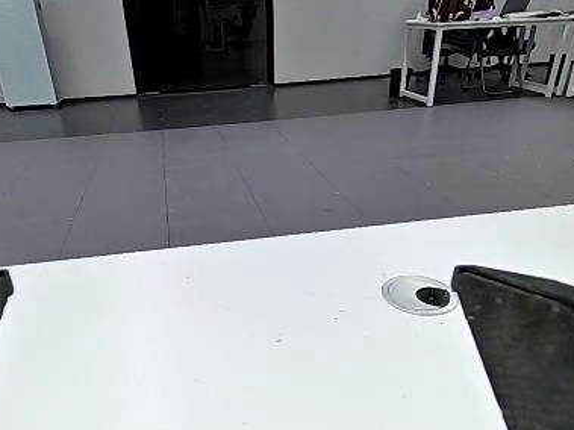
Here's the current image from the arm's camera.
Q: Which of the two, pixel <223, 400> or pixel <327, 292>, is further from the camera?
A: That would be pixel <327, 292>.
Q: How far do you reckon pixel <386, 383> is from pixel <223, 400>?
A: They're about 11.1 cm apart.
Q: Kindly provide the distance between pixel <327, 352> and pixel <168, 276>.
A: Estimated: 18.7 cm.
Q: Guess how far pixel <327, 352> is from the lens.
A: About 33.6 cm from the camera.
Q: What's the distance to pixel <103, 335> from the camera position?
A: It's 35.7 cm away.
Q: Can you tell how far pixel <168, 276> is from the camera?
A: Around 44.3 cm.
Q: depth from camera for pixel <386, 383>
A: About 30.4 cm from the camera.
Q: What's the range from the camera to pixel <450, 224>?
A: Pixel <450, 224> sits about 54.7 cm away.
